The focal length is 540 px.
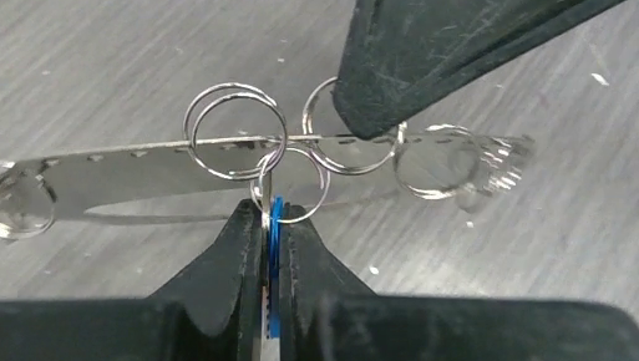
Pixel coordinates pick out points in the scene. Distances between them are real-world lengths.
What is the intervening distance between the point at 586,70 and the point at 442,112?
0.272 feet

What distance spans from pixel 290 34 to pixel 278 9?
17mm

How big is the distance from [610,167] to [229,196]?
7.12 inches

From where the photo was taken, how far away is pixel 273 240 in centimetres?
11.7

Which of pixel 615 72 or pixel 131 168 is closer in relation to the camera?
pixel 131 168

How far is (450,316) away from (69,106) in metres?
0.251

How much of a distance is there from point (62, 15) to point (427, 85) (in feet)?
0.743

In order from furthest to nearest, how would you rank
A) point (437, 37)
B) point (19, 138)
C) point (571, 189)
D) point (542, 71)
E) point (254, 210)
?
point (542, 71) > point (571, 189) > point (19, 138) > point (254, 210) > point (437, 37)

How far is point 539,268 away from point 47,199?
20.1 centimetres

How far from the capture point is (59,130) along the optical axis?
0.241m

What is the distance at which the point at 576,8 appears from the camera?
97 millimetres

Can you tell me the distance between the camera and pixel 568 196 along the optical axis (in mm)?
258

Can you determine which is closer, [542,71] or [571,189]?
[571,189]

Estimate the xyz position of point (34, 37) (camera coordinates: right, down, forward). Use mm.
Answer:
(-144, -72, 257)

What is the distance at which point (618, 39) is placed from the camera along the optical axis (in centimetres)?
29.4

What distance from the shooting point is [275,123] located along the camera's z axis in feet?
0.835

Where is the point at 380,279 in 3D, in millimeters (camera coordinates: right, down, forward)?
(25, 42, 235)

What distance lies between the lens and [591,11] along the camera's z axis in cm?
9.7

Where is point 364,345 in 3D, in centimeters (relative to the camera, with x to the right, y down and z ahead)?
(0.3, 1.0, 3.3)

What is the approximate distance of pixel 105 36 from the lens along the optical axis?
262 millimetres

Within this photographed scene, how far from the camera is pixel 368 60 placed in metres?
0.110

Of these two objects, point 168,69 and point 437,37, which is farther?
point 168,69

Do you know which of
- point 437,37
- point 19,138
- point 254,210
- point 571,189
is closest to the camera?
point 437,37
